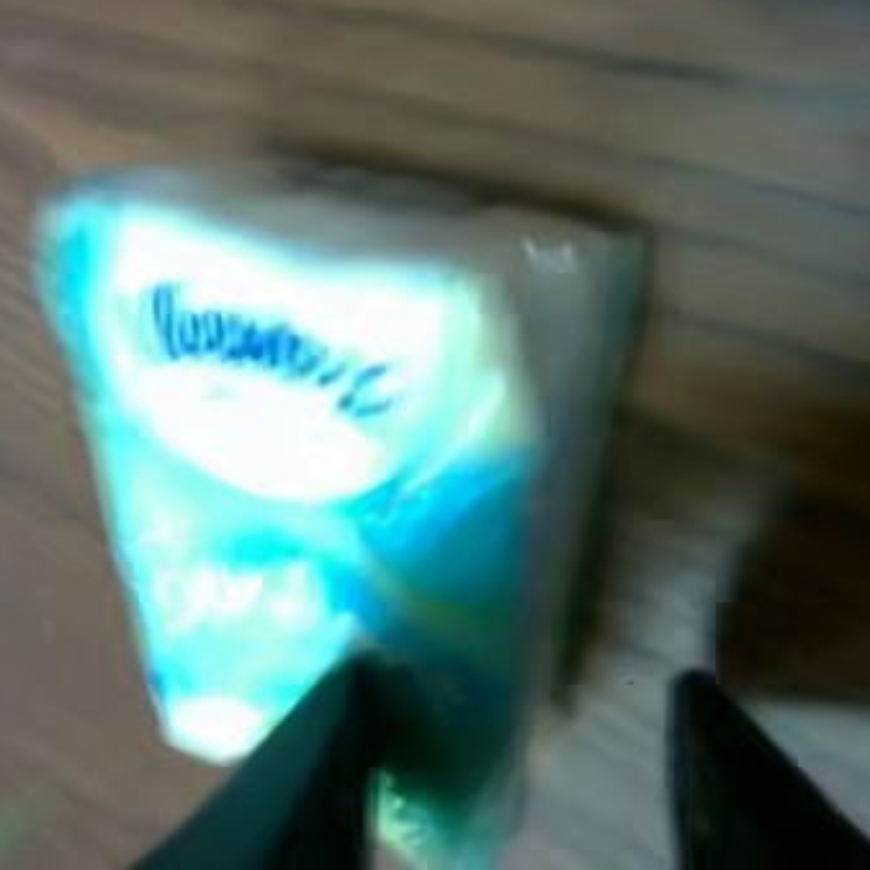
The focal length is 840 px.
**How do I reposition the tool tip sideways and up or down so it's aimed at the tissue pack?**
Jog 1.7 cm to the left and 4.7 cm up.

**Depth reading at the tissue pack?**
Estimated at 7.1 cm.

